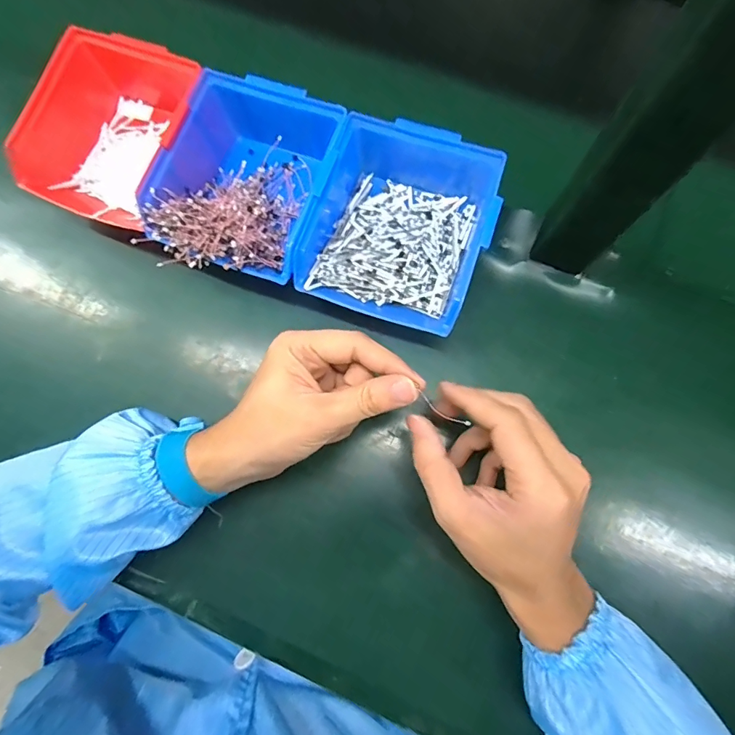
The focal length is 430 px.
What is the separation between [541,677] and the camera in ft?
0.805

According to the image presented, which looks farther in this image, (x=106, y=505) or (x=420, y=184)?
(x=420, y=184)

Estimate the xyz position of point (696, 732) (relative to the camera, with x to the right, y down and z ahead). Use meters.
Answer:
(0.173, 0.192, 0.225)

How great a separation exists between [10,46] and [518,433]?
0.833m

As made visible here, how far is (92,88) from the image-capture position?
0.363 m

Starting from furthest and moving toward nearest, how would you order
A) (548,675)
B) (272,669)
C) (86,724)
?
(272,669)
(86,724)
(548,675)

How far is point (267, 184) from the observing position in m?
0.363

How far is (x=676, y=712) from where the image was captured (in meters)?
0.229

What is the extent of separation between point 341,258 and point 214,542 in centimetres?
24.4

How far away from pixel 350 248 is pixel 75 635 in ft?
1.524

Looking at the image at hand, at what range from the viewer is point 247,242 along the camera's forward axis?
0.327 m

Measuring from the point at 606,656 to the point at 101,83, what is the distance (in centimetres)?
55.8

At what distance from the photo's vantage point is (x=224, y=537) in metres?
0.338

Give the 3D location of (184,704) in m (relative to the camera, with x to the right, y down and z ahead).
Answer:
(-0.135, 0.250, 0.316)

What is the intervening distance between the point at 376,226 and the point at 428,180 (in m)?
0.063

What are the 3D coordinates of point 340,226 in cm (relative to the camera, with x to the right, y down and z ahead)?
(-2.2, -11.5, 34.8)

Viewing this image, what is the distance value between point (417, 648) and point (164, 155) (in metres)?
0.412

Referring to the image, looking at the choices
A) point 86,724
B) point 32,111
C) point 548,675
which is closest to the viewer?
point 548,675

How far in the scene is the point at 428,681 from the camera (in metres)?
0.309

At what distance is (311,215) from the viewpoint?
303 millimetres

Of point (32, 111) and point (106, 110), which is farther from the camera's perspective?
point (106, 110)

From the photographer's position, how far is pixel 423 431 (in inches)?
9.89

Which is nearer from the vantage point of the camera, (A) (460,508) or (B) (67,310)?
(A) (460,508)
